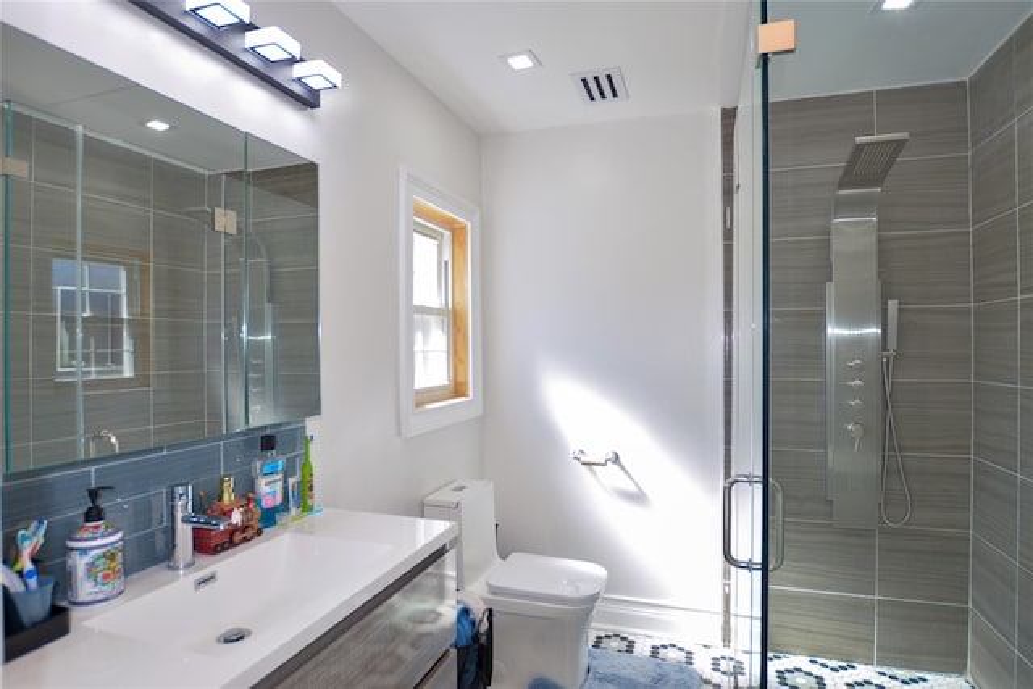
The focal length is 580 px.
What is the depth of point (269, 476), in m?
1.54
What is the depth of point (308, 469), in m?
1.67
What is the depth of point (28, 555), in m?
0.98
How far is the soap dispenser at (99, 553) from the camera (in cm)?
108.7
